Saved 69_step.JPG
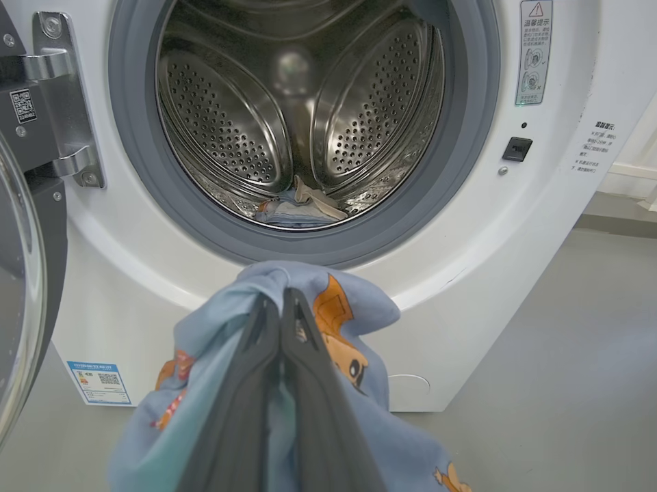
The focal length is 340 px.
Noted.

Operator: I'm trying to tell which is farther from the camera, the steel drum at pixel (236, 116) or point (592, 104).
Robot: That would be the steel drum at pixel (236, 116).
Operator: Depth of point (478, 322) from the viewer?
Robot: It's roughly 45.0 cm from the lens.
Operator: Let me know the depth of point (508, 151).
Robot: I'd say 33.6 cm.
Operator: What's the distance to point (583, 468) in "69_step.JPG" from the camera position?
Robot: The depth is 57.0 cm.
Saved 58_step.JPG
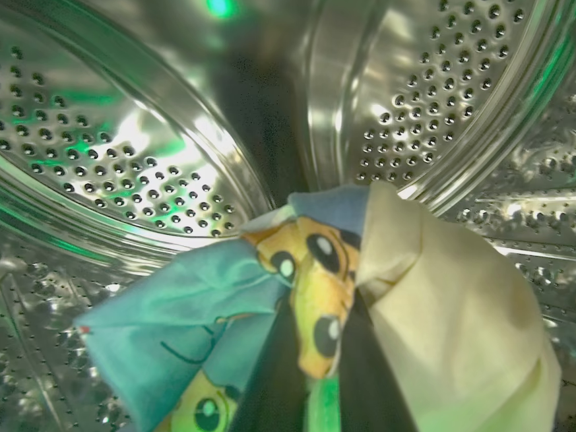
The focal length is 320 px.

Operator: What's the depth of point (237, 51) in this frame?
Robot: Roughly 24.1 cm from the viewpoint.
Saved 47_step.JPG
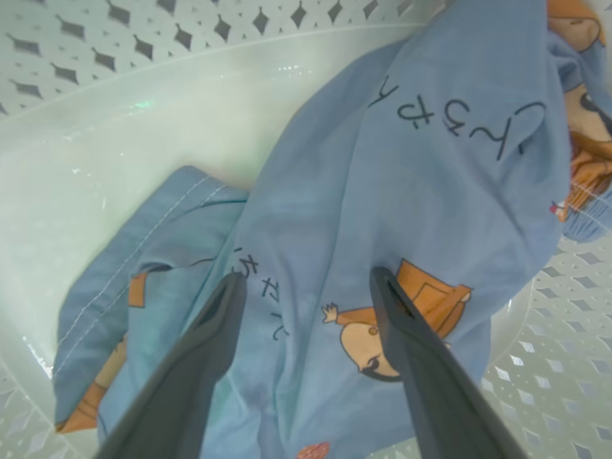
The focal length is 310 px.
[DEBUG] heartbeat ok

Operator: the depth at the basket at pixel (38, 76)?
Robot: I'd say 8.1 cm.
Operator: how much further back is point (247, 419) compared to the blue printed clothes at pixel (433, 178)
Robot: Approximately 2.6 cm.
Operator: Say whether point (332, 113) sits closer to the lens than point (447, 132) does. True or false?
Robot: False
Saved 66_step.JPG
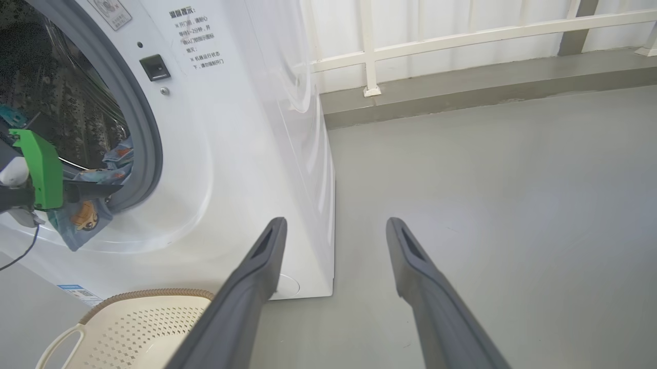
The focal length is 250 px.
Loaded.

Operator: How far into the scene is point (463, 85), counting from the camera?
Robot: Looks like 95.9 cm.
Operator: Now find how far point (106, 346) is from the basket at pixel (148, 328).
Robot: Roughly 7.2 cm in a straight line.
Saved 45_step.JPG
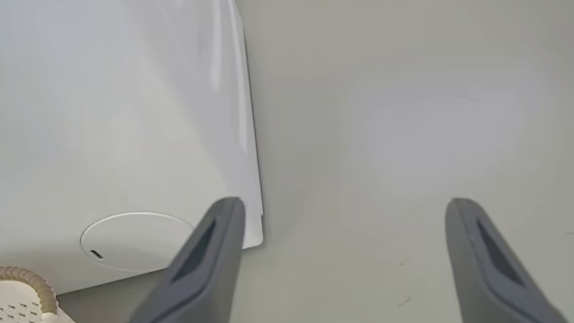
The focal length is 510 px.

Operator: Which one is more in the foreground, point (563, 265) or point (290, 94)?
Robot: I'd say point (563, 265).
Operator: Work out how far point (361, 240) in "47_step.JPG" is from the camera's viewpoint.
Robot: 9.9 cm or so.
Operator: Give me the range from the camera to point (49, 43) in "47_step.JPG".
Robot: Roughly 7.2 cm.
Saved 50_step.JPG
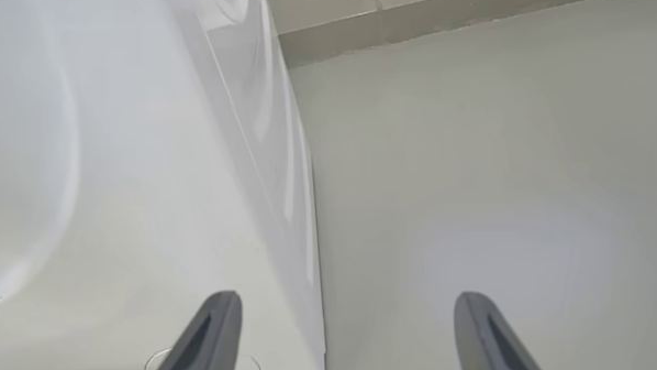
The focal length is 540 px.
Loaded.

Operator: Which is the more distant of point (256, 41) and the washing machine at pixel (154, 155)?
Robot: Point (256, 41) is farther.
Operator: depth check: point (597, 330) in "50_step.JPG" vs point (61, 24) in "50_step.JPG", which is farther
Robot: Point (597, 330) in "50_step.JPG" is deeper.
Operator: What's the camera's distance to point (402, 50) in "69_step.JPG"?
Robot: 56.8 cm or so.
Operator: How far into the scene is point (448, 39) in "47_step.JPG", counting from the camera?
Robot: Its depth is about 8.2 cm.
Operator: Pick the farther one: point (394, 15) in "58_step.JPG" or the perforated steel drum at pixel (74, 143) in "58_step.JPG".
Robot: The perforated steel drum at pixel (74, 143) in "58_step.JPG" is the more distant one.
